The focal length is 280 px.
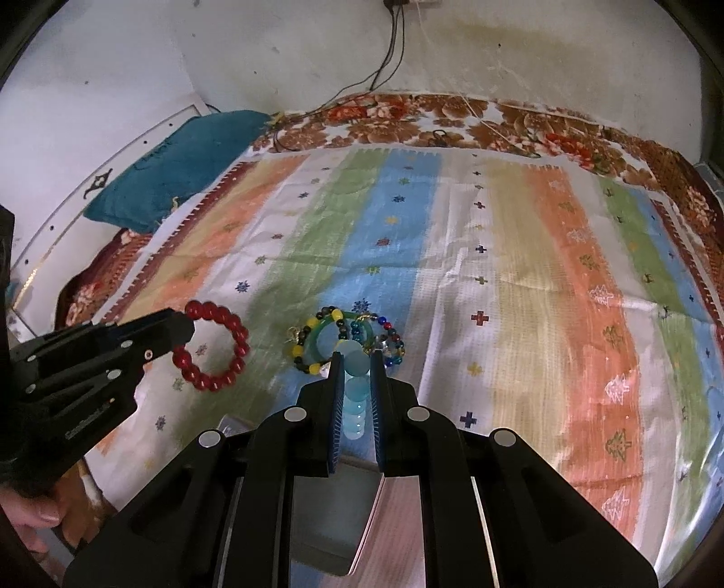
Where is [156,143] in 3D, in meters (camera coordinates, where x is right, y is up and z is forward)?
(-0.804, 0.596, 0.746)

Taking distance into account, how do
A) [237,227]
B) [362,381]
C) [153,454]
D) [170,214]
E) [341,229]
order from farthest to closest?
[170,214], [237,227], [341,229], [153,454], [362,381]

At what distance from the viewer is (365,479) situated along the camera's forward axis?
21.0cm

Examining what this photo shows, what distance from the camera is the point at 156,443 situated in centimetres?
23.5

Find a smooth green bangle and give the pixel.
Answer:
[324,339]

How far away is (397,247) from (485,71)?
2.386 ft

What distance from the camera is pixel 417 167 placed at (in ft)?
1.754

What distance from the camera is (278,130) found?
2.655 ft

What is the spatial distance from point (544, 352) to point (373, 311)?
206mm

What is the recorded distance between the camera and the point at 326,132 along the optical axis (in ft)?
2.425

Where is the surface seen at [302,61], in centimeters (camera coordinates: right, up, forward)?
(-21.1, 82.8, 70.7)

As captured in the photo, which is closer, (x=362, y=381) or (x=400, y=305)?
(x=362, y=381)

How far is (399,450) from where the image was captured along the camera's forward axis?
2.71 inches

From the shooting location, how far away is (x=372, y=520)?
18.1 cm

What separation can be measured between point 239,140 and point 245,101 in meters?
0.322

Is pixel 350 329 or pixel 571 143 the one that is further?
pixel 571 143

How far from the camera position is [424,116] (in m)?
0.692

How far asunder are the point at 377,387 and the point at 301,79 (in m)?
1.079
